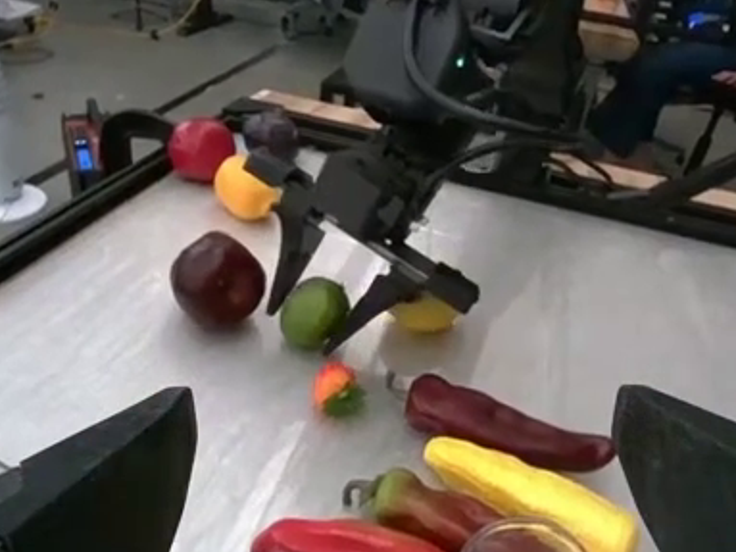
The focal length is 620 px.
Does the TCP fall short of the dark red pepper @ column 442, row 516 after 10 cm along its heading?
yes
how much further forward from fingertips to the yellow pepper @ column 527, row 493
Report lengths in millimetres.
185 mm
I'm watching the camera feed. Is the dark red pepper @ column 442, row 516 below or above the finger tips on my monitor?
below
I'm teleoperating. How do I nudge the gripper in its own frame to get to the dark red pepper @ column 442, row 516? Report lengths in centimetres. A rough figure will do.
4 cm right / 15 cm down / 16 cm forward
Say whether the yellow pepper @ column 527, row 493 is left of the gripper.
no
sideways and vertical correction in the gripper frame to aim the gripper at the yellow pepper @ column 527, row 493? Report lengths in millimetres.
86 mm right / 152 mm down
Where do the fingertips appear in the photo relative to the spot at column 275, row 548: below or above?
above
